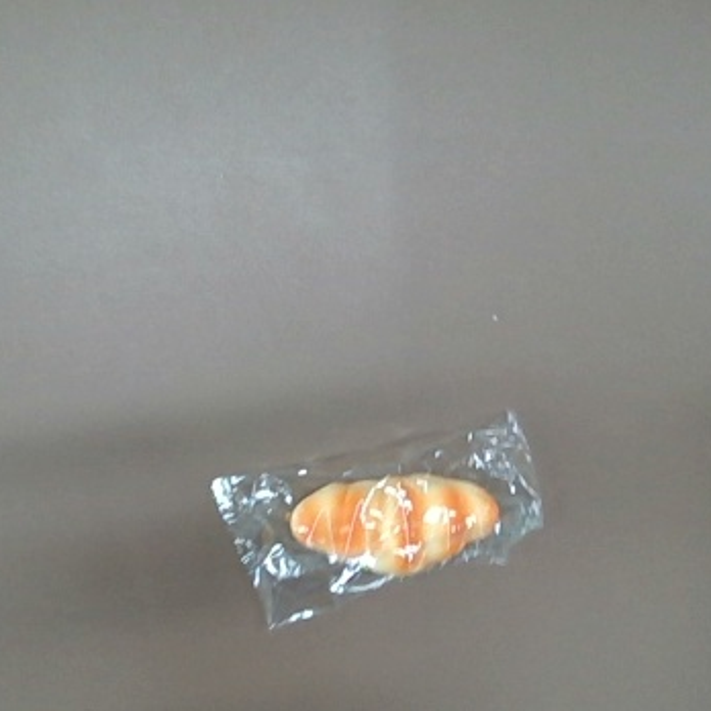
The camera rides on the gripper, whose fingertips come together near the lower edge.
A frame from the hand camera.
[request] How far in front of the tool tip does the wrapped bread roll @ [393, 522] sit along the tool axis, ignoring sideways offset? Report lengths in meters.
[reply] about 0.329 m
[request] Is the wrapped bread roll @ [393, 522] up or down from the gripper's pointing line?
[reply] down
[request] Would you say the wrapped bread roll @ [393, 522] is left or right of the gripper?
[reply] right
